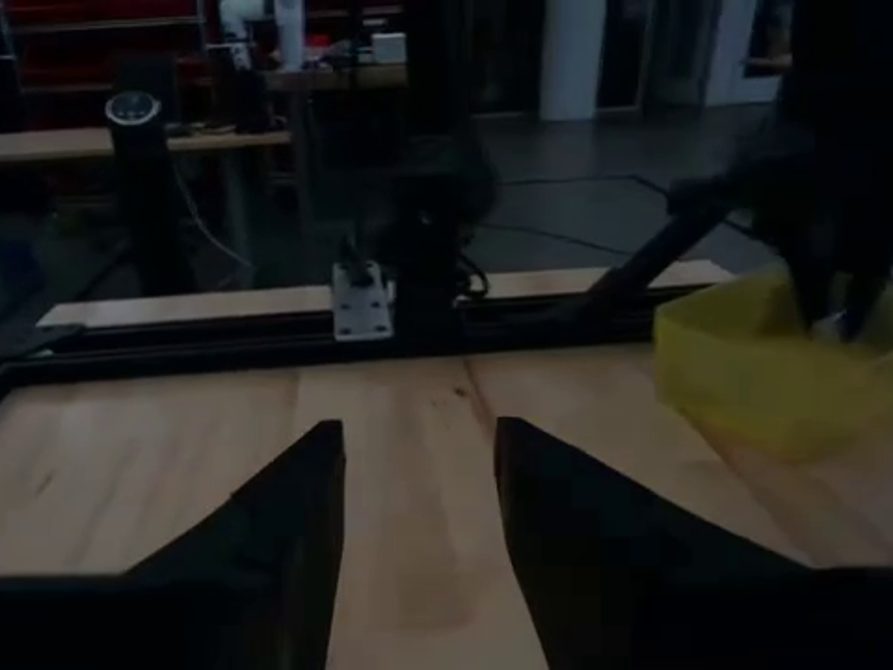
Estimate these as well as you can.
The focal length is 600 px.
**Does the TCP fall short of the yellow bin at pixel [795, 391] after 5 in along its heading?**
yes

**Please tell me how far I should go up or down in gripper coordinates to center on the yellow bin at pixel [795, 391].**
down by 3.9 in

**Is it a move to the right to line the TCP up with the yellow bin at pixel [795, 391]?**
yes

